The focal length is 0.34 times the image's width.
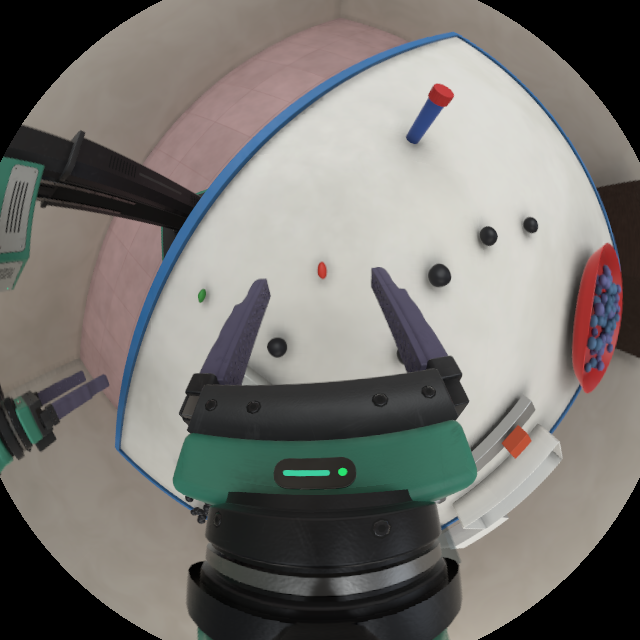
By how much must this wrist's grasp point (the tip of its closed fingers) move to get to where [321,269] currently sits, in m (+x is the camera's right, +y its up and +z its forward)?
(0.002, 0.031, 0.090)

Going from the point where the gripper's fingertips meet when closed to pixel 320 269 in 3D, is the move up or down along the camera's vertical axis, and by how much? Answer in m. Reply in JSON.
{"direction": "up", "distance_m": 0.031}

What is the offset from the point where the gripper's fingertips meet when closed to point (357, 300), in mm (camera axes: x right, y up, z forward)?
(50, -4, 113)

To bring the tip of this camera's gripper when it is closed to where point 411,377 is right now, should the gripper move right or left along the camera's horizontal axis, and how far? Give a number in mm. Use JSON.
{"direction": "right", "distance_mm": 29}

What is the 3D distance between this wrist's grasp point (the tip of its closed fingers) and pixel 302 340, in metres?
0.141

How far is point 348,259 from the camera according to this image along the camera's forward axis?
269 mm

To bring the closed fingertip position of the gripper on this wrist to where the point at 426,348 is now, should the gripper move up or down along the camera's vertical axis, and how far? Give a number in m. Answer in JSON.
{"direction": "down", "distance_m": 0.042}

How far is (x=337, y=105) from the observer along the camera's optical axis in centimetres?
21.8

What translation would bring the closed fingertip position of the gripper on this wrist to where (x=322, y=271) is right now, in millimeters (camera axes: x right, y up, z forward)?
(3, 29, 90)

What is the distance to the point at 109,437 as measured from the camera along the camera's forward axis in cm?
101.4

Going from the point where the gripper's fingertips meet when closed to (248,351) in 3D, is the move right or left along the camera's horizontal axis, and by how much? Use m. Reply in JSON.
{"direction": "left", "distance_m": 0.039}

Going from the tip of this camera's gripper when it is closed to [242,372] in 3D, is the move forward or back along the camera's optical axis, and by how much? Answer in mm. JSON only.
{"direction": "back", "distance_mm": 64}

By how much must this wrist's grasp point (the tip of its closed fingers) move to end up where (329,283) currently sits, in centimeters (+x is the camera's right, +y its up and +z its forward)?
(1.3, 1.7, 11.0)

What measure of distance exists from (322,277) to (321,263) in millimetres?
17

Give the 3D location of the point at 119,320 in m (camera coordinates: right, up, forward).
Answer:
(-1.473, -0.004, 1.093)

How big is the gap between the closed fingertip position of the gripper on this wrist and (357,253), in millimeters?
126

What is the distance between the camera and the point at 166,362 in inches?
12.22

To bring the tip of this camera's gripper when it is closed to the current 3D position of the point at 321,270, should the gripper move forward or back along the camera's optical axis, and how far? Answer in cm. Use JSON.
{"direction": "forward", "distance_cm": 9.0}
